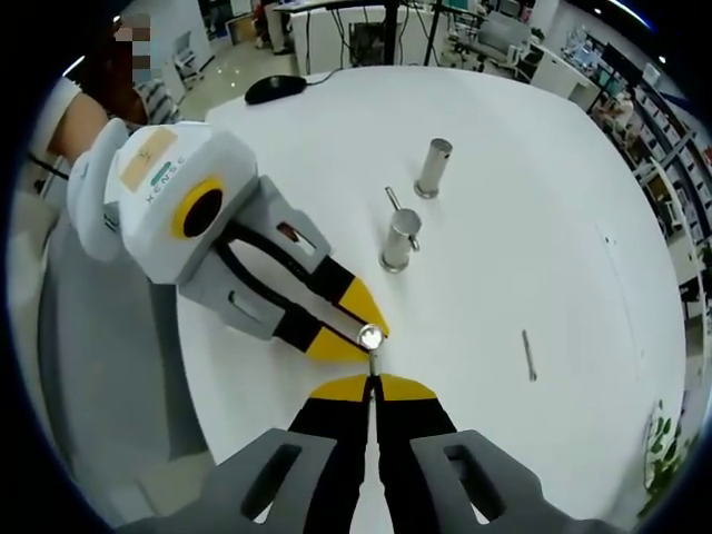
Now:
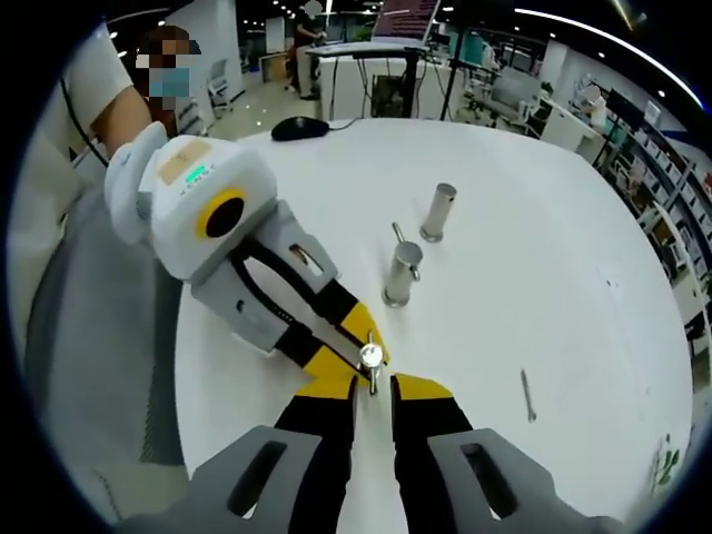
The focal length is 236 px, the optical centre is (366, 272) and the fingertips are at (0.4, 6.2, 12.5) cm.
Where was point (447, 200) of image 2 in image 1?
[442, 156]
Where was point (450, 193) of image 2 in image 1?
[445, 149]
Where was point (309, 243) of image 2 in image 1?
[298, 219]
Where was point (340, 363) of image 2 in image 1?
[341, 342]
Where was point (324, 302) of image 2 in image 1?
[319, 280]
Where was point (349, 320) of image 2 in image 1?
[347, 298]
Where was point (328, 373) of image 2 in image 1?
[331, 353]
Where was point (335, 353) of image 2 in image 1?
[335, 332]
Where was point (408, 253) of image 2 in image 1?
[406, 222]
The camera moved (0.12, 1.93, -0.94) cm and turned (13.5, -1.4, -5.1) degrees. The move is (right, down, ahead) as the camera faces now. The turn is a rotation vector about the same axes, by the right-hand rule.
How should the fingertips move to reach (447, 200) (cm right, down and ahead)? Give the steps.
In image 1: (442, 156)
Lens distortion: too large to triangulate
Depth by eye ≈ 20.2 cm
Right of the camera ≈ 7.4 cm
Down from the camera ≈ -6.6 cm
From the fingertips = (right, down, depth) - fingertips = (7.4, -6.6, 20.2) - (0.4, 6.2, 12.5) = (7.0, -12.8, 7.7) cm
Would the fingertips close on that exact spot? no
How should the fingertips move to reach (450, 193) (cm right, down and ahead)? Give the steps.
In image 1: (445, 149)
Lens distortion: too large to triangulate
Depth by eye ≈ 19.9 cm
Right of the camera ≈ 7.6 cm
Down from the camera ≈ -7.3 cm
From the fingertips = (right, down, depth) - fingertips = (7.6, -7.3, 19.9) - (0.4, 6.2, 12.5) = (7.2, -13.5, 7.4) cm
Would the fingertips close on that exact spot? no
